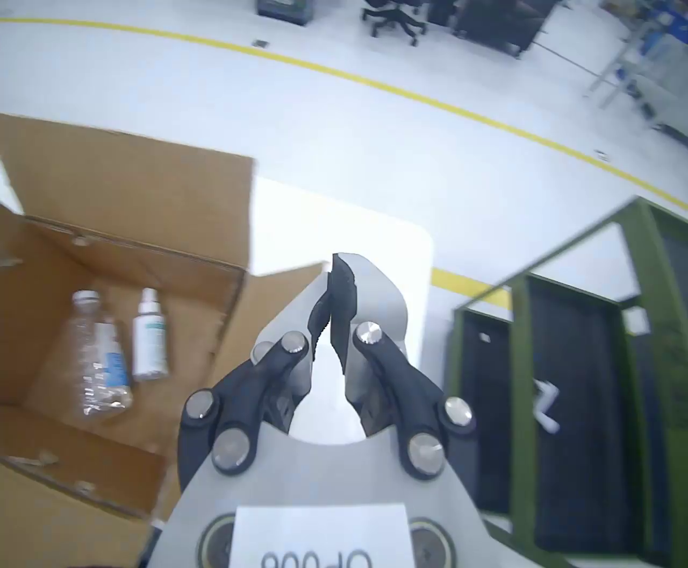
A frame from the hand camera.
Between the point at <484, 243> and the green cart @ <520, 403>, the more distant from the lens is the point at <484, 243>.
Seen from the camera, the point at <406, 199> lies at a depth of 1.4 m.
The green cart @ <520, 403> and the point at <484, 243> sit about 1.0 m from each other.
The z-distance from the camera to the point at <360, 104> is 1.7 m.
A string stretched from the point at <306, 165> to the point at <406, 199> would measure 0.6 m.
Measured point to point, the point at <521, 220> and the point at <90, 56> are 3.0 m apart.
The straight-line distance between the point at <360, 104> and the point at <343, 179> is 0.7 m.
